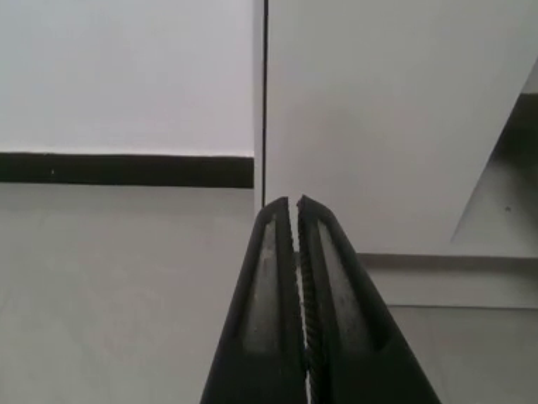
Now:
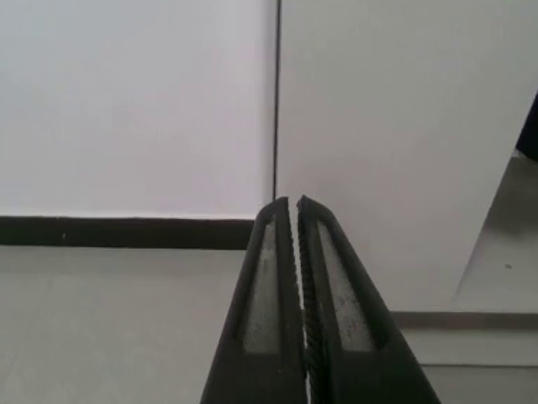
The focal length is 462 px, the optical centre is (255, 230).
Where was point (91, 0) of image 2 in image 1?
out of view
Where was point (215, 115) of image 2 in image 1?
[205, 44]
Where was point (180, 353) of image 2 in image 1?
[172, 293]
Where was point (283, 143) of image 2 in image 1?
[274, 77]
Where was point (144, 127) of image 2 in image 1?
[130, 57]
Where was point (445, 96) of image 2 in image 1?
[454, 25]
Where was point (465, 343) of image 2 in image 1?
[458, 286]
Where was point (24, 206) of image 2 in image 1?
[9, 142]
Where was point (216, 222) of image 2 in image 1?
[209, 160]
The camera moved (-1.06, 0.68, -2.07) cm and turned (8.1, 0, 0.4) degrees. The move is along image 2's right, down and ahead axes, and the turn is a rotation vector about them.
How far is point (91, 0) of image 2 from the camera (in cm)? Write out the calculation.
Same point in image 1: out of view, so can't triangulate
Depth by eye ~ 60.0 cm
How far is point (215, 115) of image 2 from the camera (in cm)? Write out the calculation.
Same point in image 1: (205, 44)
Lens distortion: small
Without the rotation = (205, 44) rotated by (-8.1, 0, -0.4) degrees = (206, 117)
Shift in x = 206 - 215 = -9 px, too small to triangulate
Depth by eye ~ 68.9 cm
